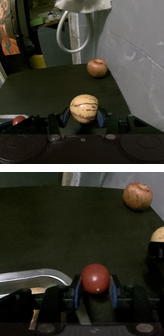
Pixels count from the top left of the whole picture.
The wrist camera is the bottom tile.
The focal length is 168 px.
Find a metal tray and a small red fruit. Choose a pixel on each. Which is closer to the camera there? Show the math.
Metal tray: at (3, 277), depth ~ 17.3 cm
Small red fruit: at (95, 278), depth ~ 15.0 cm
Compare the depths: 15.0 < 17.3
Closer: small red fruit
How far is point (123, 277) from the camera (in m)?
0.231
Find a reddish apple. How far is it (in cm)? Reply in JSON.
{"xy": [137, 196], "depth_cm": 33.5}
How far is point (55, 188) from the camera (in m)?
0.363
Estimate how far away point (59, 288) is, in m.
0.105
